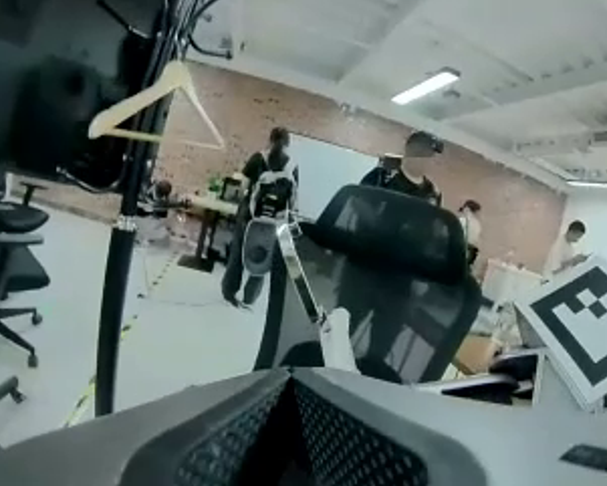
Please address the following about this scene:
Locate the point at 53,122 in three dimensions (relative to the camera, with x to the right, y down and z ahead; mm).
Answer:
(-571, -263, 535)

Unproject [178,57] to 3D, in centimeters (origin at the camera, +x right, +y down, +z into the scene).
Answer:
(-23.6, -34.6, 48.2)

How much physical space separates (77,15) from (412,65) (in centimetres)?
375.3

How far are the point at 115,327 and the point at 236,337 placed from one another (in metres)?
1.657

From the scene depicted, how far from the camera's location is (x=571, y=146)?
11.698 ft

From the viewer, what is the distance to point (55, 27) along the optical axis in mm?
457

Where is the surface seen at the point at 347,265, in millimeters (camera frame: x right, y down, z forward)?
(107, 55, 736)

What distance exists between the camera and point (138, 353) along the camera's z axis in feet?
5.269

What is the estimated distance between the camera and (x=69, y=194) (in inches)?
138.54

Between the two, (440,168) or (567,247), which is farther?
(440,168)

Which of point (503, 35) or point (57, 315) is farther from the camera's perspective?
point (503, 35)

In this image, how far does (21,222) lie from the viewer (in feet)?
5.108

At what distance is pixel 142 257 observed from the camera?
3059 millimetres

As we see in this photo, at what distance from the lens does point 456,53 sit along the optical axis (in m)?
2.714

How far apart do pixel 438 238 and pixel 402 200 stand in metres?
0.124

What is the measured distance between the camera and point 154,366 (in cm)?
155.7

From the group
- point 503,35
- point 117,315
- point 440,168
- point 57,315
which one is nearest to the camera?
point 117,315

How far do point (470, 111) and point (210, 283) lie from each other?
160.42 inches

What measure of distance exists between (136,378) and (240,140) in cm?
326.3

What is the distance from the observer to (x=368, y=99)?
163.04 inches

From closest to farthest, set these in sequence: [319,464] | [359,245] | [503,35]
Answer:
[319,464], [359,245], [503,35]

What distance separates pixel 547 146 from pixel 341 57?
3.610m

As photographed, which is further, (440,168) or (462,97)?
(440,168)
